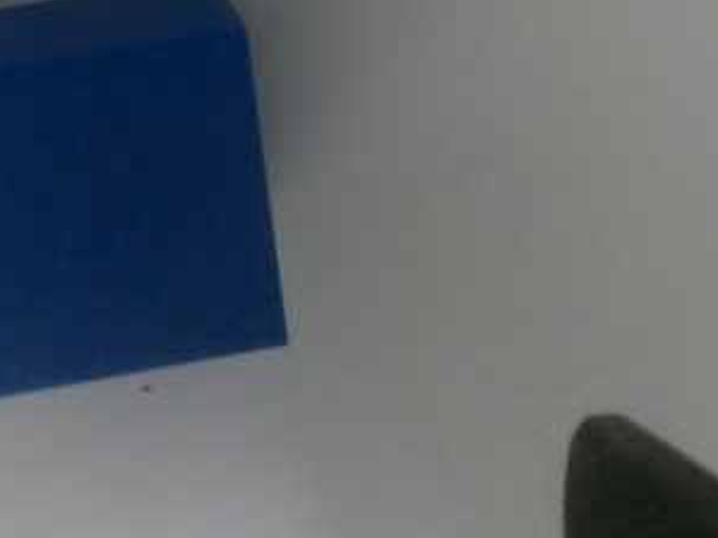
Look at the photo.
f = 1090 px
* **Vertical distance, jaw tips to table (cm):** 8
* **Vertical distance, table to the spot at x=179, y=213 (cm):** 4
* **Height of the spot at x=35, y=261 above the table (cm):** 4
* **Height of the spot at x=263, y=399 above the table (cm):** 0
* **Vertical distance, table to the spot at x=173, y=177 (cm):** 4
